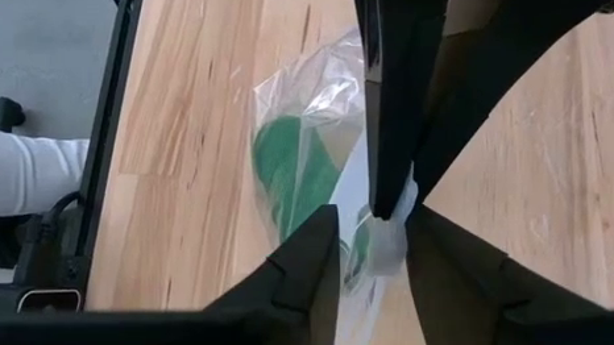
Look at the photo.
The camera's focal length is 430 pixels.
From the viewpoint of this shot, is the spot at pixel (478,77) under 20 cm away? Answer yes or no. yes
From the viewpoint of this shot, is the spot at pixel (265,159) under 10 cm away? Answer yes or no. no
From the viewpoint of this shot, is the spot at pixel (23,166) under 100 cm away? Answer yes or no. yes
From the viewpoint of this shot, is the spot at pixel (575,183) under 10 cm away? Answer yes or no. no
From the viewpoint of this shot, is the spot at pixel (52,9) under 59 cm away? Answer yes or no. no
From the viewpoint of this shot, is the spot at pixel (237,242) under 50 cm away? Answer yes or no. yes
